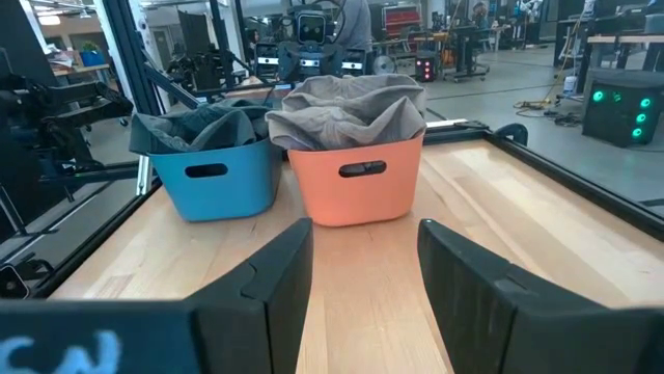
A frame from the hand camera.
the orange bin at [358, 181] distance along gripper axis	328 millimeters.
